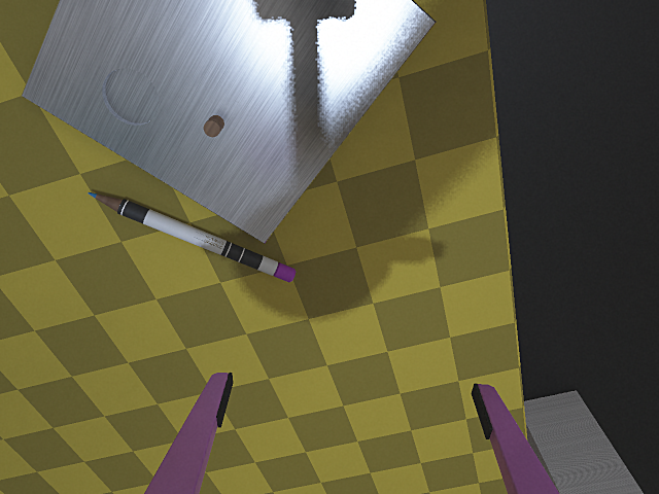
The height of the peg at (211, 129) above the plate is 0.010 m.
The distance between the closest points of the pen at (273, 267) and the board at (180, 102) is 0.011 m.
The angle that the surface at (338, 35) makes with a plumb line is 90°.
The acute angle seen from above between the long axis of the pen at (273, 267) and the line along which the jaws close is 25°.
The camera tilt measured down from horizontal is 60°.
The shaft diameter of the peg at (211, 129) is 0.007 m.
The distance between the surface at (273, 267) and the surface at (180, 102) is 0.092 m.
